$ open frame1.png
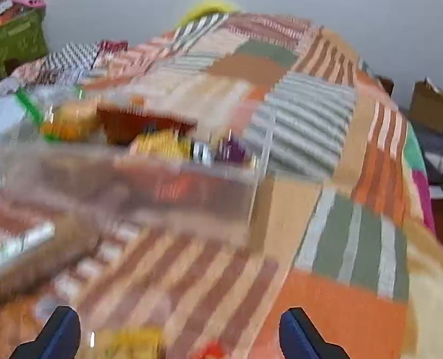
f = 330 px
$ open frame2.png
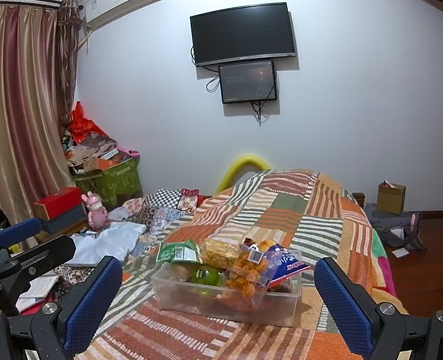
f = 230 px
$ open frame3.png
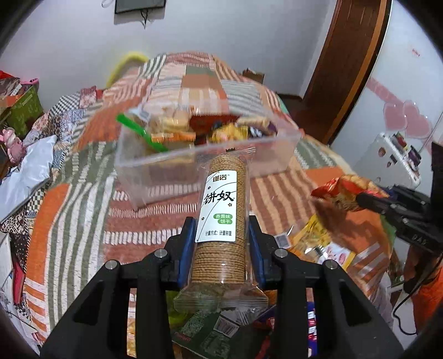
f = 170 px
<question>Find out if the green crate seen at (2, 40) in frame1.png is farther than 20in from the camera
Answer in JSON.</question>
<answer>{"estimate": true}</answer>
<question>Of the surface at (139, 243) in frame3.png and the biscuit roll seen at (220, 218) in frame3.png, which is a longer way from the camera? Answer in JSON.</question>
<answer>{"estimate": "surface at (139, 243) in frame3.png"}</answer>
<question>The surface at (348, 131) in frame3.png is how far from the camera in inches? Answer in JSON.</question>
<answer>{"estimate_in": 41.2}</answer>
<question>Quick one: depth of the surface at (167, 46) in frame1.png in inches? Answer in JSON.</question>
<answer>{"estimate_in": 25.1}</answer>
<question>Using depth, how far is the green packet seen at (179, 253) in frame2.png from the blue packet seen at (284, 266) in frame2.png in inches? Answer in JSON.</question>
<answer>{"estimate_in": 7.1}</answer>
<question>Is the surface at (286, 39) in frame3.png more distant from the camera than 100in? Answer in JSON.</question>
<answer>{"estimate": false}</answer>
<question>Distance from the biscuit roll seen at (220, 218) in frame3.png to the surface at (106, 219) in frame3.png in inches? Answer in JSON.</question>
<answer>{"estimate_in": 6.9}</answer>
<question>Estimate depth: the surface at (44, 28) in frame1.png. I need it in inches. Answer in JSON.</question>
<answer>{"estimate_in": 62.9}</answer>
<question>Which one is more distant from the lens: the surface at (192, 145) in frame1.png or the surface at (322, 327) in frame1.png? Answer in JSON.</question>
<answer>{"estimate": "surface at (192, 145) in frame1.png"}</answer>
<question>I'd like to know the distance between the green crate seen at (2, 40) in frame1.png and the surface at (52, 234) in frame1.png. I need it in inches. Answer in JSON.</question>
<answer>{"estimate_in": 62.6}</answer>
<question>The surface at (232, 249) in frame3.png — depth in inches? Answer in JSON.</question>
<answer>{"estimate_in": 3.6}</answer>
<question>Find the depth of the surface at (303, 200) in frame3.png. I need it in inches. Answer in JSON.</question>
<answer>{"estimate_in": 9.2}</answer>
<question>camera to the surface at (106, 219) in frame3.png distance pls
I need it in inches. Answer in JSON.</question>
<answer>{"estimate_in": 7.2}</answer>
